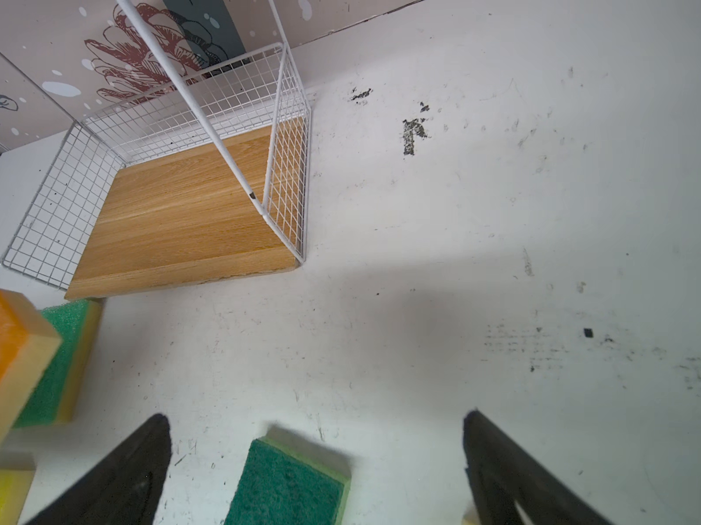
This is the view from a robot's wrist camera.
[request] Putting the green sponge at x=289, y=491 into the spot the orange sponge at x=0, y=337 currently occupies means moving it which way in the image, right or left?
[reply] Left.
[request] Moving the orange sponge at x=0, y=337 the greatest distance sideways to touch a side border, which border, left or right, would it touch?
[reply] Right.
